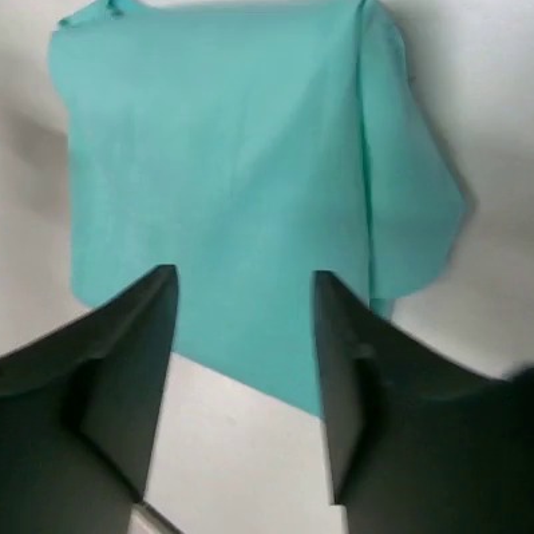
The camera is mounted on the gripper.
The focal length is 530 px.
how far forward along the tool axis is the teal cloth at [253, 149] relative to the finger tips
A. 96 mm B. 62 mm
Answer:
A. 96 mm
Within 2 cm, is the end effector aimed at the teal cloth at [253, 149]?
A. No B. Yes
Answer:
A. No
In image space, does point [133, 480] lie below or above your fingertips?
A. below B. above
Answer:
A. below
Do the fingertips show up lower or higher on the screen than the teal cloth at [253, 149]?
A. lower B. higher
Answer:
A. lower
